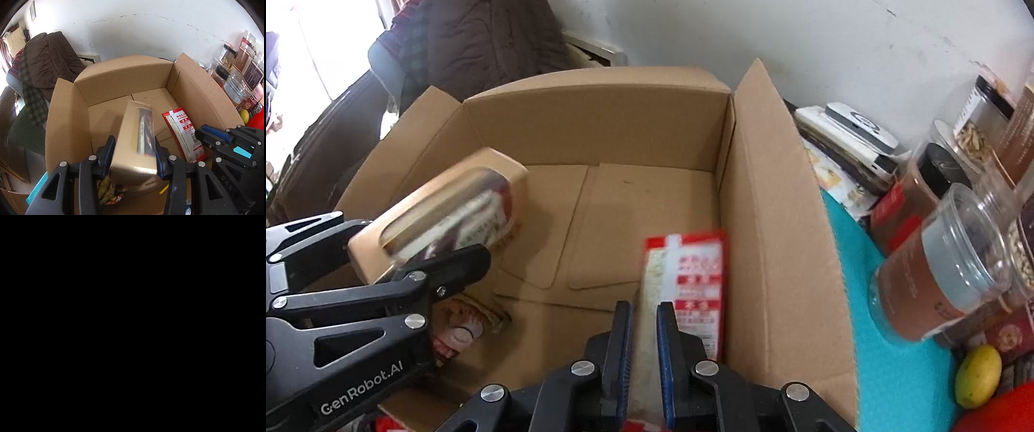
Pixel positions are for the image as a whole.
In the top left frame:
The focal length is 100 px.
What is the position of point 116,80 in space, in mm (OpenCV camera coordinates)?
(-32, -68, 210)

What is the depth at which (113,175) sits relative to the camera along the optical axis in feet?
0.246

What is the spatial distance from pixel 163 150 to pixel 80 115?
0.157 meters

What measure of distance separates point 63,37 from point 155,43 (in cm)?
55.5

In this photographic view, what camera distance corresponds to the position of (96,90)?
215mm

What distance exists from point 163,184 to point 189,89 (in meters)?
0.205

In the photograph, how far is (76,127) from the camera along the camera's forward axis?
146 mm

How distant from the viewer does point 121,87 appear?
23.2cm

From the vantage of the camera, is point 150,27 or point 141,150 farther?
point 150,27

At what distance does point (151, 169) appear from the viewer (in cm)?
7.3

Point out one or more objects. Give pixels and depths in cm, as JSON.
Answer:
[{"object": "open cardboard box", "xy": [125, 79], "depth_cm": 21.7}, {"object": "windowed carton", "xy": [132, 140], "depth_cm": 8.6}]

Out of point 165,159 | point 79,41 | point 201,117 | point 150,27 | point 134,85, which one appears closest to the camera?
point 165,159

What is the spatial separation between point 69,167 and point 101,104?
198 mm

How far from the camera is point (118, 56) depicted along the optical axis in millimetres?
550

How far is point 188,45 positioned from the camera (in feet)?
1.000

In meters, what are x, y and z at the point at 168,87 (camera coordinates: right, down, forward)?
(0.105, -0.069, 0.273)

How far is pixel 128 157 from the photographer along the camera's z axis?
77mm
